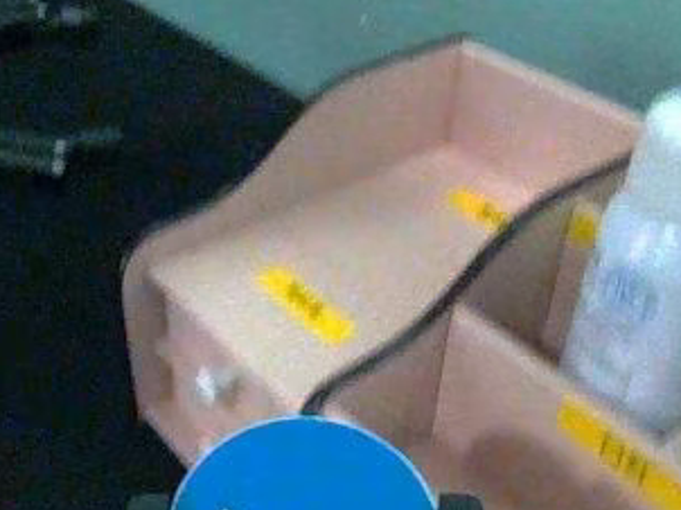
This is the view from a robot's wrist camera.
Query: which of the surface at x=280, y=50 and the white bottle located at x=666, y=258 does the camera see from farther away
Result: surface at x=280, y=50
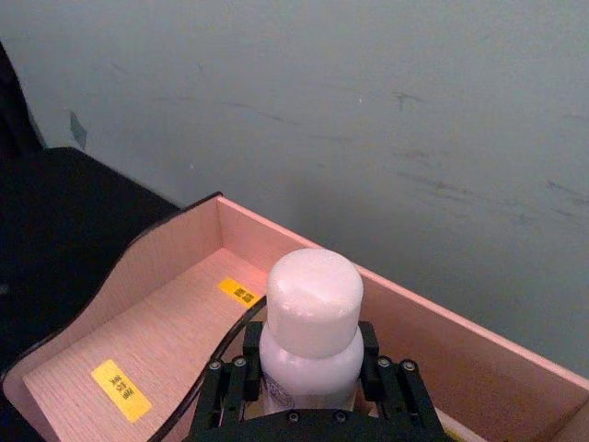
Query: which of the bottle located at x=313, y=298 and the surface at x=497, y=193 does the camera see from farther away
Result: surface at x=497, y=193
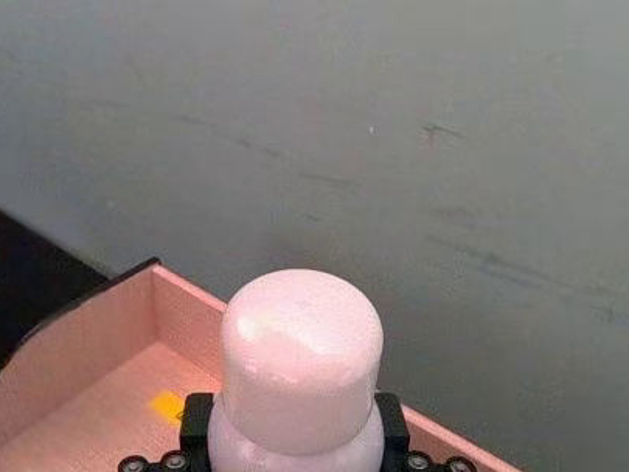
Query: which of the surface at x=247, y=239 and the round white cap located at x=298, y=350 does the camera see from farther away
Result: surface at x=247, y=239
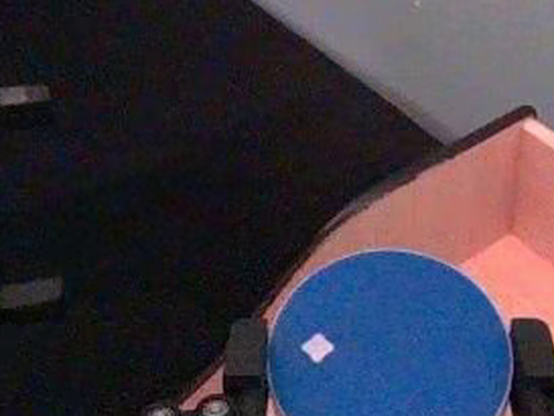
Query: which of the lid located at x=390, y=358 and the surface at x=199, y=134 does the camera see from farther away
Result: surface at x=199, y=134
